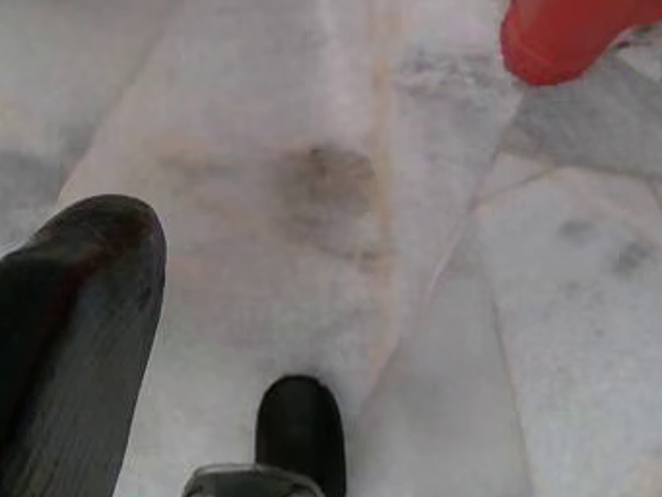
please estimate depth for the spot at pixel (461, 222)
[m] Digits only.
0.673
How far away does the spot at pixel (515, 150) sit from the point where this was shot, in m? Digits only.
0.676
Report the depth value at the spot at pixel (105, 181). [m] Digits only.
0.689
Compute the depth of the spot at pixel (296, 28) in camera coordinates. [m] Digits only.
0.696
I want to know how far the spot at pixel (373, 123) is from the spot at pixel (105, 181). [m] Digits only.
0.245
